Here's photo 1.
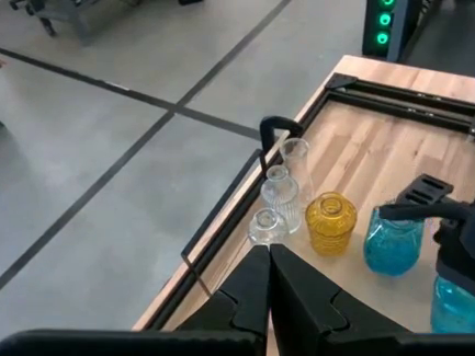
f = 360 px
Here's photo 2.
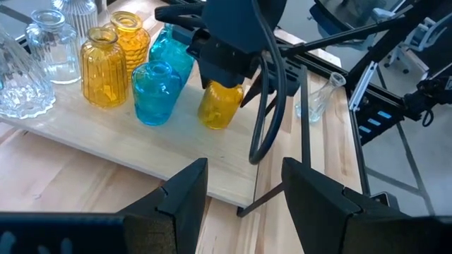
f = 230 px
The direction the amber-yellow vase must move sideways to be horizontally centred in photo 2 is right.
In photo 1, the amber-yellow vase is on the right.
